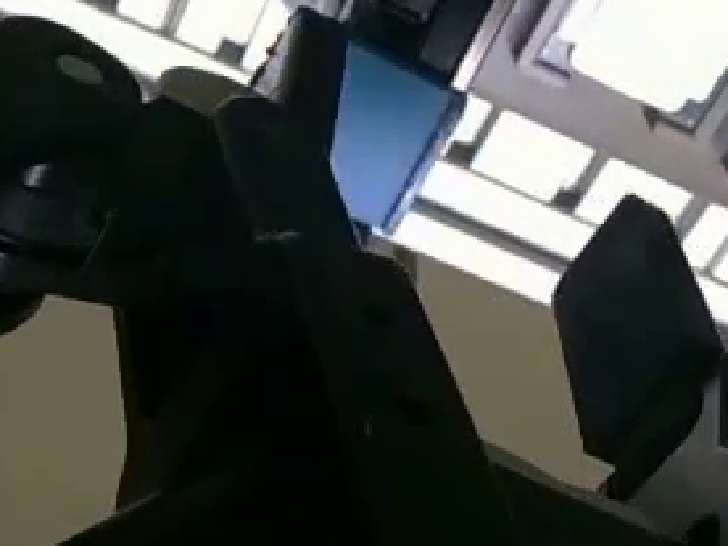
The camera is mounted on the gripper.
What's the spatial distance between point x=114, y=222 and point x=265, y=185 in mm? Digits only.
15

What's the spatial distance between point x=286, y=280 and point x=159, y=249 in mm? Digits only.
20

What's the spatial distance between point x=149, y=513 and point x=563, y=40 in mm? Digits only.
246

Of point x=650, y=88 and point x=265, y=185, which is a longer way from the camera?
point x=650, y=88

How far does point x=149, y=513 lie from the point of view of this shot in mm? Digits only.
76

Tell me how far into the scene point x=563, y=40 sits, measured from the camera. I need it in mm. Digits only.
295

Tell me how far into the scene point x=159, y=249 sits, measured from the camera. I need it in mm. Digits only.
105

